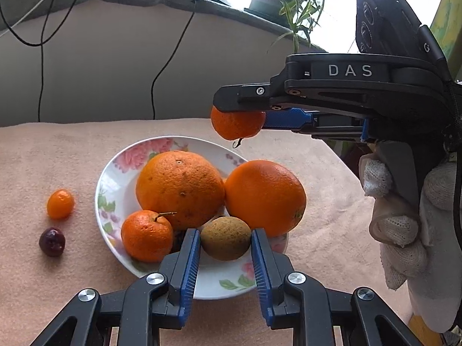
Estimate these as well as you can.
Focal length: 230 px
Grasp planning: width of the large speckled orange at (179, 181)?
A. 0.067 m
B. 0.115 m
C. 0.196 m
A
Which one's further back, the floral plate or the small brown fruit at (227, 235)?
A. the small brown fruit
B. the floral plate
B
